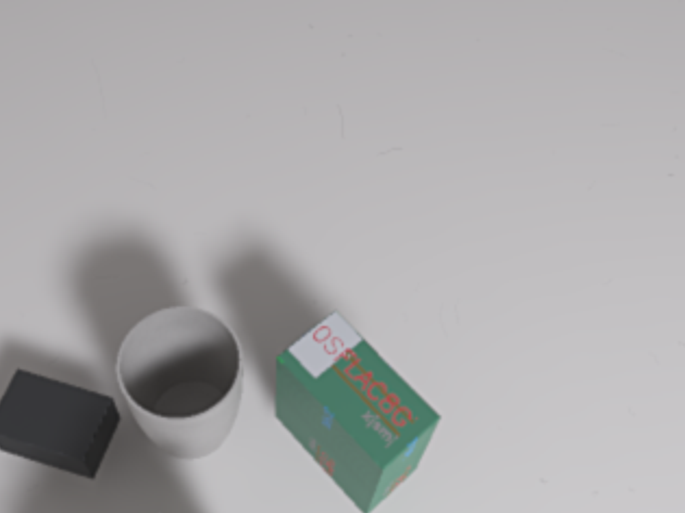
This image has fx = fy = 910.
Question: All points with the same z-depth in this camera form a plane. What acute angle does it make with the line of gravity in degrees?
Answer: 60°

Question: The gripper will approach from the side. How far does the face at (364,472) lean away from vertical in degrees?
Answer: 0°

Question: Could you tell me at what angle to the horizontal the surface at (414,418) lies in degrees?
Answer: 1°

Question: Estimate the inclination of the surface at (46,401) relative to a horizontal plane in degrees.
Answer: 0°

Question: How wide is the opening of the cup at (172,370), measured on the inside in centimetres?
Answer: 5.3 cm

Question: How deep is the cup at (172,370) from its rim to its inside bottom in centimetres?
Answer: 7.3 cm

